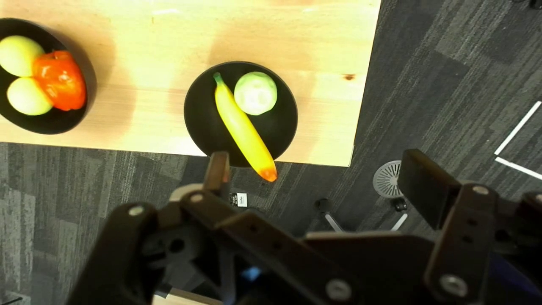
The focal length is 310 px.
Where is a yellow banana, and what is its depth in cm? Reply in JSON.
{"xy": [241, 129], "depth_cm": 48.8}
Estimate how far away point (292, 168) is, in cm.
159.4
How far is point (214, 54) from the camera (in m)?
0.493
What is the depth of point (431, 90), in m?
1.406
